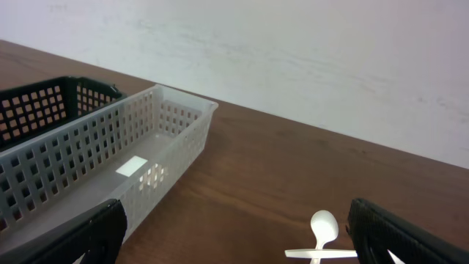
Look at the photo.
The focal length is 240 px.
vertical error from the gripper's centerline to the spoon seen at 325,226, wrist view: Down by 184 millimeters
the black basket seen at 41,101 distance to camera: 357 millimeters
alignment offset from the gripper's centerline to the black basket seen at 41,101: Left by 292 millimeters, down by 37 millimeters
